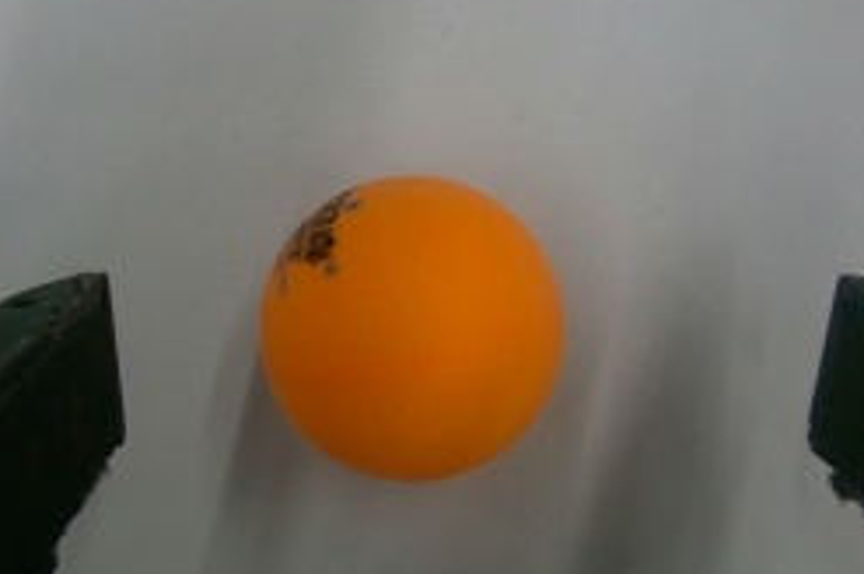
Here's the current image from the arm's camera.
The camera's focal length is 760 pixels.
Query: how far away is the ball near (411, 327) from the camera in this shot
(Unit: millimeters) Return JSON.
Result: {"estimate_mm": 88}
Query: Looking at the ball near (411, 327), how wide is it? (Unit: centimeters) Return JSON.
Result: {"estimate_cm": 3.8}
